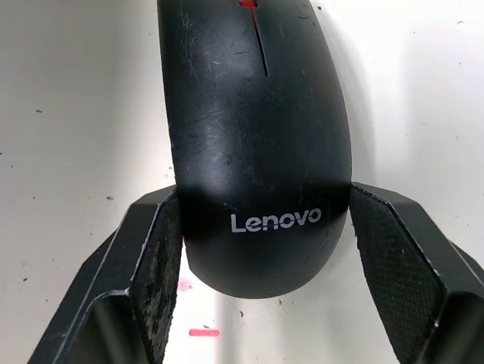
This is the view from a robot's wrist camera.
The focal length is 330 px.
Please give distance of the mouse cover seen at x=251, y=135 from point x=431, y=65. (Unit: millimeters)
Estimated: 113mm.
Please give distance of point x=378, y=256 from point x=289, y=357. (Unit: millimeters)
Estimated: 72mm.
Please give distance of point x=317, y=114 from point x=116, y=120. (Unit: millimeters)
Estimated: 87mm.
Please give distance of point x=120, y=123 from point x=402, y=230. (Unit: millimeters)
Estimated: 117mm.
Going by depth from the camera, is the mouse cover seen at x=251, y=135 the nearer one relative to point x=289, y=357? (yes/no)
Yes.
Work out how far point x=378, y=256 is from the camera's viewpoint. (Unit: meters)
The camera is 0.084m from point x=378, y=256.
